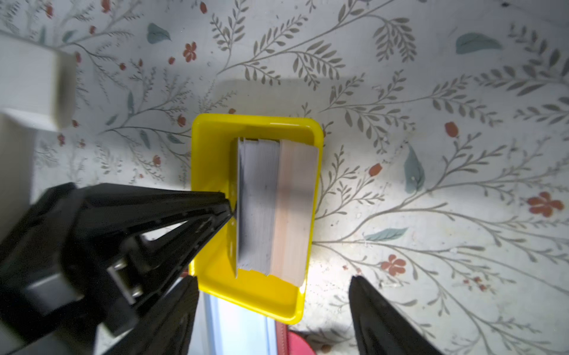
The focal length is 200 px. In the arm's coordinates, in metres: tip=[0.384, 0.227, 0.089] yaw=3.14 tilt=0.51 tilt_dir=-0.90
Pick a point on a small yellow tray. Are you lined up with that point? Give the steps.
Small yellow tray: at (212, 135)
Going straight down, the gripper lands at: (294, 257)
Gap right in the picture ≈ -0.065 m
Gap up in the picture ≈ 0.074 m
Picture right, in the arm's axes = (cos(yaw), sin(yaw)) = (cos(3.14), sin(3.14)) = (-1.000, 0.002)
Picture up, in the arm's axes = (-sin(yaw), cos(yaw)) = (-0.002, -1.000)
Move = gap right × picture right + gap up × picture up = -0.065 × (-1.000, 0.002) + 0.074 × (-0.002, -1.000) = (0.065, -0.074) m
Target = tip + move = (0.384, 0.227) + (0.065, -0.074) = (0.449, 0.153) m
Length of the move = √(0.065² + (-0.074)²) = 0.098 m
Lined up (within 0.02 m)? 0.098 ≥ 0.02, so no
